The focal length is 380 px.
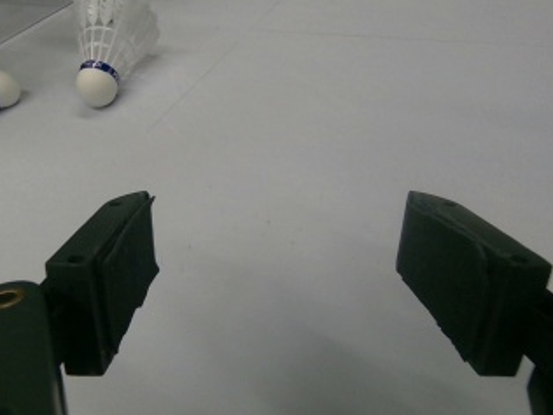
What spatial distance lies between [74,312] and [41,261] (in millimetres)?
120

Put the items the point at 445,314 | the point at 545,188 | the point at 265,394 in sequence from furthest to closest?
1. the point at 545,188
2. the point at 265,394
3. the point at 445,314

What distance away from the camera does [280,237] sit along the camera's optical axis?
15.9cm

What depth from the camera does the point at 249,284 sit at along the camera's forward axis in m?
0.146

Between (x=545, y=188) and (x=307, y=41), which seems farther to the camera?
(x=307, y=41)

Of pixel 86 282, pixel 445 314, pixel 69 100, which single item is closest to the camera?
pixel 86 282

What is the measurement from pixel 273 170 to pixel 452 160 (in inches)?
3.22

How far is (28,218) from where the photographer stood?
182 millimetres

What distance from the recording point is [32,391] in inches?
1.78

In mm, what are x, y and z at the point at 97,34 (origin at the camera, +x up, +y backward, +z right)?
(113, -237, -117)

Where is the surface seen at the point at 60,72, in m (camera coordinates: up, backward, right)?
(0.107, -0.287, -0.172)

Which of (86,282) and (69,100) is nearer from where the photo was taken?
(86,282)

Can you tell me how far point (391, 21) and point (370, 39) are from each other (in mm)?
30

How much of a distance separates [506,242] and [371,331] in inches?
2.59

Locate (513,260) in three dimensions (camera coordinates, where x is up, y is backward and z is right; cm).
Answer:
(-0.9, -7.0, 4.1)

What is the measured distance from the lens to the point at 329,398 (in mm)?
117

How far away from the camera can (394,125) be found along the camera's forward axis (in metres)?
0.201

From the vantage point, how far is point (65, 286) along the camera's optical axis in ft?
0.208

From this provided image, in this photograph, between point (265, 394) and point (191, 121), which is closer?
point (265, 394)

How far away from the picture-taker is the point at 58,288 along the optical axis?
2.51 inches

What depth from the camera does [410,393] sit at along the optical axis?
0.116m

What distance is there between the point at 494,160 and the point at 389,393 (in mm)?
117

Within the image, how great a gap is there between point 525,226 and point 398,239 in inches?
1.88
